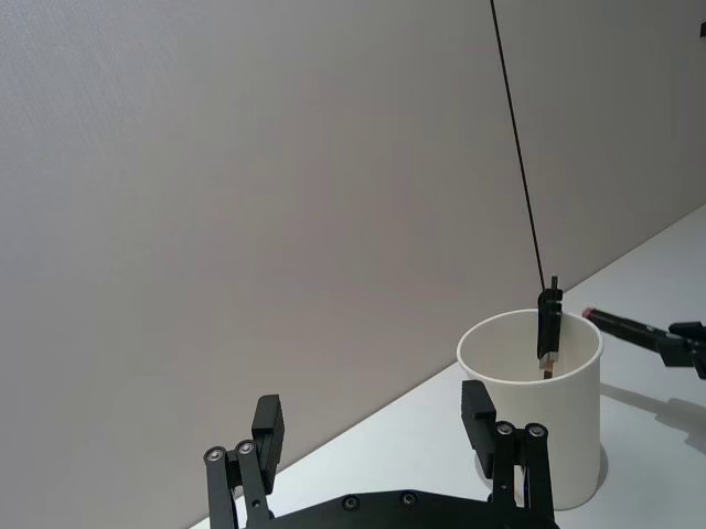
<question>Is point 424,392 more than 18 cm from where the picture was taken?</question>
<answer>yep</answer>
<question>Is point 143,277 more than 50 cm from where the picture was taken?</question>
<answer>nope</answer>
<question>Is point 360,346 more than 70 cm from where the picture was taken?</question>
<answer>nope</answer>
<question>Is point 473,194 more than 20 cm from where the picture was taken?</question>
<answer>yep</answer>
